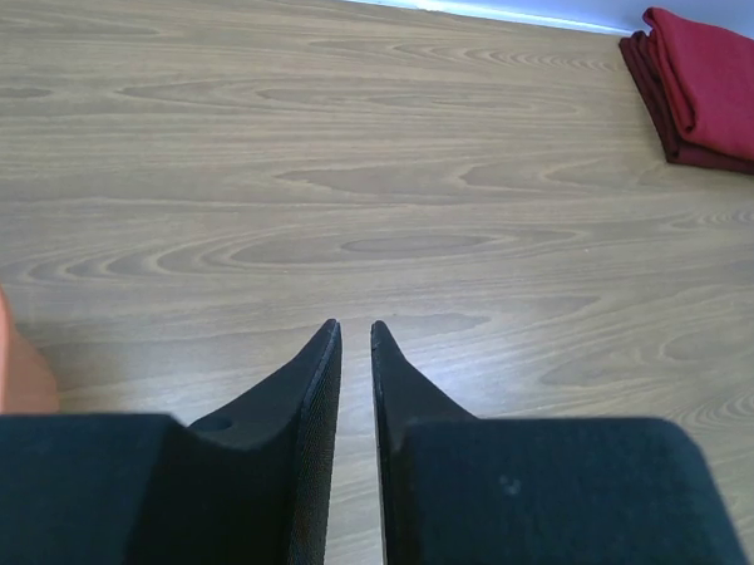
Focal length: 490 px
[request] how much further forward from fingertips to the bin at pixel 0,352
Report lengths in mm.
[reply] 15 mm
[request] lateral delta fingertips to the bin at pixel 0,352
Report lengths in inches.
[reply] 5 in left
